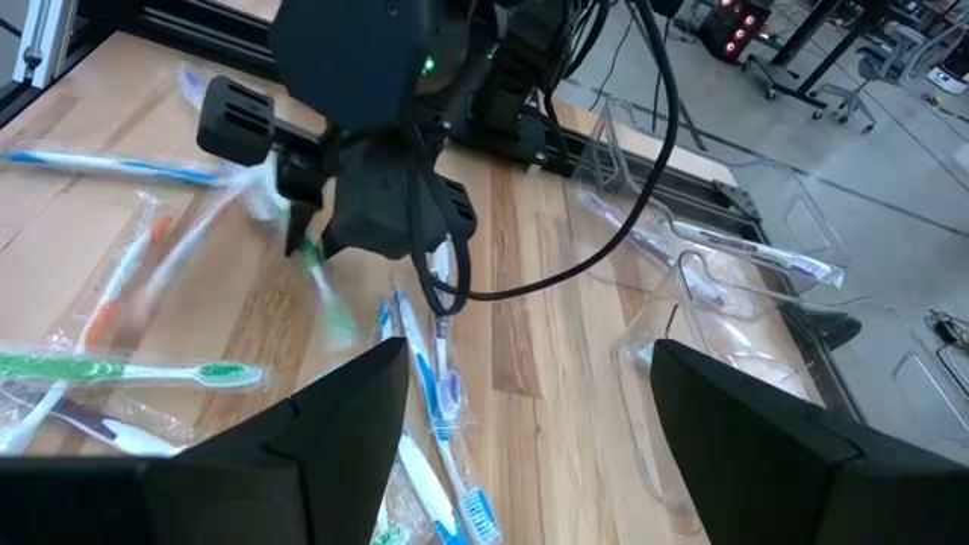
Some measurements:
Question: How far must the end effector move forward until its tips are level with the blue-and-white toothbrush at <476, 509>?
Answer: 0.125 metres

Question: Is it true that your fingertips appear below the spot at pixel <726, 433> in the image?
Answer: no

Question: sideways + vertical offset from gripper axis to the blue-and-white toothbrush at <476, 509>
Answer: 0.014 metres to the left and 0.173 metres down

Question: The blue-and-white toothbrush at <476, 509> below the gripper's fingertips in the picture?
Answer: yes

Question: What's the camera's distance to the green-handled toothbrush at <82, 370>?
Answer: 0.249 metres

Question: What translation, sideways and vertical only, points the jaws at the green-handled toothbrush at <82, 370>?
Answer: 0.215 metres to the left and 0.077 metres down

